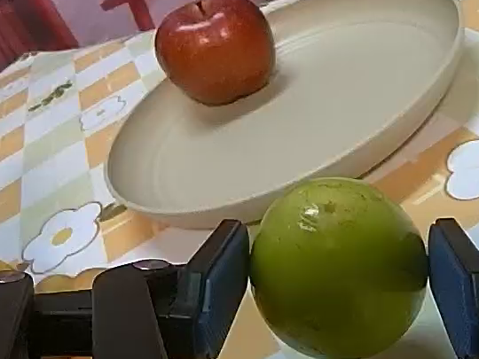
1. If a cover slid in from the right edge of the image, would the red apple be hidden after or before the green fruit at (336, 254)?
after
2. Suppose one were moved onto the camera's line of sight to the other, both keeping their distances. Which of the green fruit at (336, 254) or the red apple would be blocked?
the red apple
3. If pixels are streamed from the bottom row upward, does the red apple arrive before the green fruit at (336, 254)?
no
4. If image x increased to the left instead, would the x of the red apple minus the x of the green fruit at (336, 254) be positive or negative?
positive
